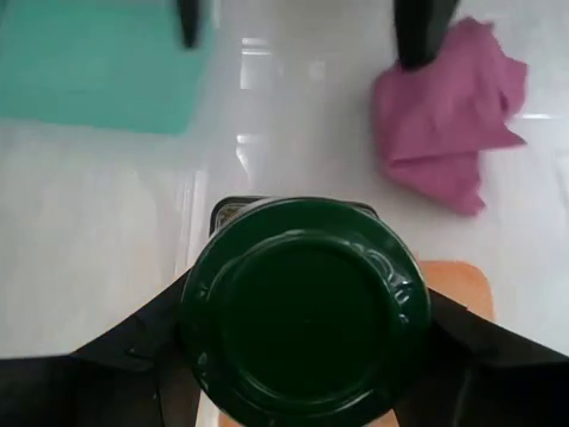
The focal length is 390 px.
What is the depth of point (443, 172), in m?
0.330
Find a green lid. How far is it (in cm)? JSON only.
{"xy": [307, 306], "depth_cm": 7.0}
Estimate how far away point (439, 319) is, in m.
0.072
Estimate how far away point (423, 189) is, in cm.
33.3
